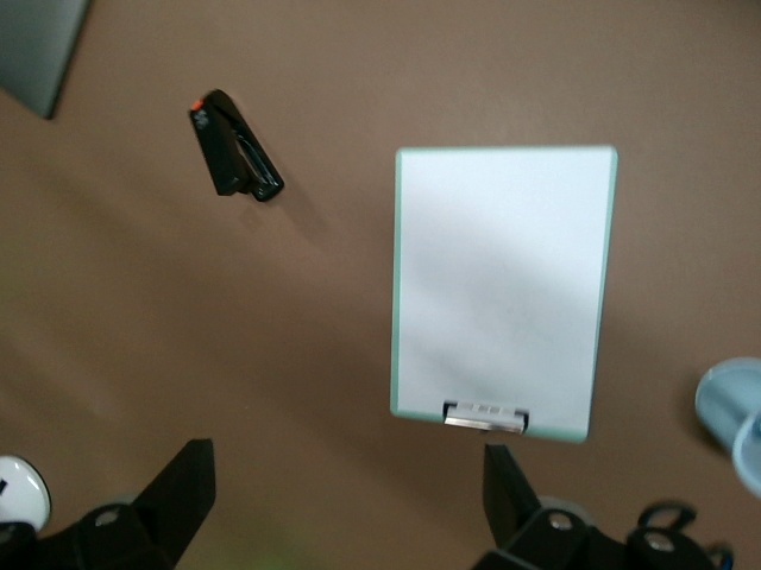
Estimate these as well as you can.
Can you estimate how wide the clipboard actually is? About 221 millimeters
